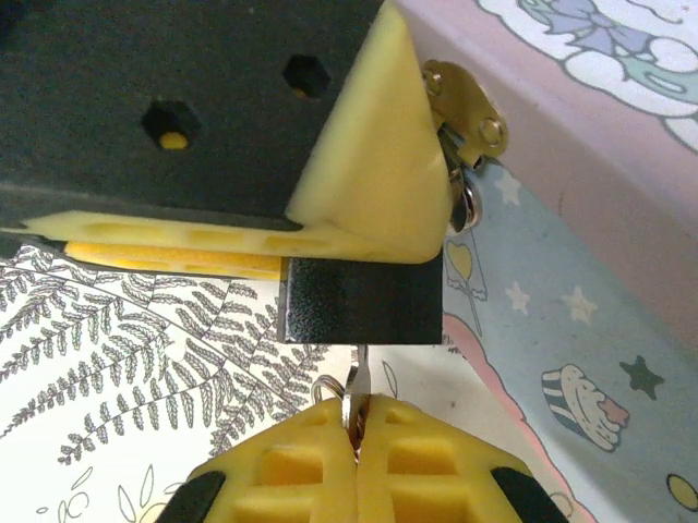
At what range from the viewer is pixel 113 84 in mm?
42

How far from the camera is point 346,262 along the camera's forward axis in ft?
0.25

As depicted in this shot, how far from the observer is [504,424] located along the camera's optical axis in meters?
0.12

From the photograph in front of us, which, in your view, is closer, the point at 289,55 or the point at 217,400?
the point at 289,55

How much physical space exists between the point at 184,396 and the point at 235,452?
69 millimetres

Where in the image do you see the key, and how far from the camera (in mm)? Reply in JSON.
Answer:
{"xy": [357, 381], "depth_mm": 88}

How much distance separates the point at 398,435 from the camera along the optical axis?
7.3 centimetres

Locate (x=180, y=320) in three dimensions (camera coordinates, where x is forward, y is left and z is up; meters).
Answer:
(0.144, 0.058, -0.020)

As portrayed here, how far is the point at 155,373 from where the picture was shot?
13.5 cm

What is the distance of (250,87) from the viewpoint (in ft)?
0.16

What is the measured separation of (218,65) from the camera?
0.05m

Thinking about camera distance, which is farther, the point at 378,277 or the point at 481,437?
the point at 481,437

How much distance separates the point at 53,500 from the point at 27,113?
0.406 feet

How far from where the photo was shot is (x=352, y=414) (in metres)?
0.08

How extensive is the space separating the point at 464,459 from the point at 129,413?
10.7cm

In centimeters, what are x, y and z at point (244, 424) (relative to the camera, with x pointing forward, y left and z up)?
(12.5, 3.2, -4.8)

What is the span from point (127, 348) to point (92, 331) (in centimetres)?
1.5
